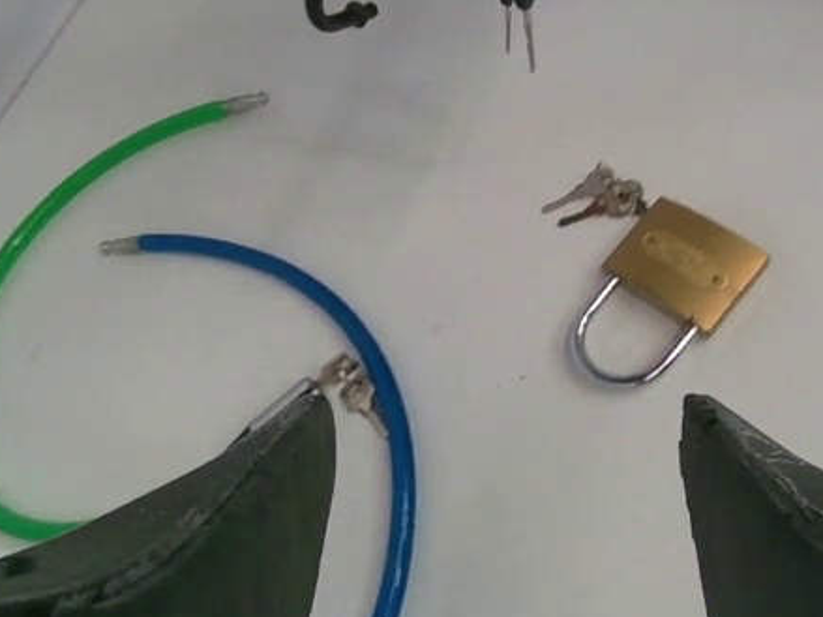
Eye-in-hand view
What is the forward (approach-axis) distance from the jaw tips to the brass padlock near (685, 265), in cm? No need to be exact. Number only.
19

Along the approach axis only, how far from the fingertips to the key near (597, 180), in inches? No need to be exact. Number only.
10

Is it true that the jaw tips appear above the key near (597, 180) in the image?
no

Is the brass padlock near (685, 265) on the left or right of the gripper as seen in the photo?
right

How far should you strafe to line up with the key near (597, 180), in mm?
right: 48

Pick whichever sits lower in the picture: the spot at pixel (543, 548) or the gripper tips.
the spot at pixel (543, 548)

